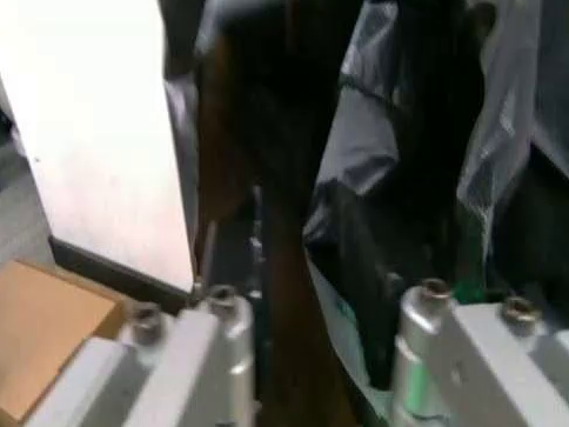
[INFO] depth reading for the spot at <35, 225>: 917 mm
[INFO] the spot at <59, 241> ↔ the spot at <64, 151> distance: 196 mm
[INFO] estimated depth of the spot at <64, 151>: 634 mm
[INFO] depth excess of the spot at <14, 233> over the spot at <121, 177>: 311 mm
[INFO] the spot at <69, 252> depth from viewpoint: 747 mm
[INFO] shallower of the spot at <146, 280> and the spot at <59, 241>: the spot at <146, 280>
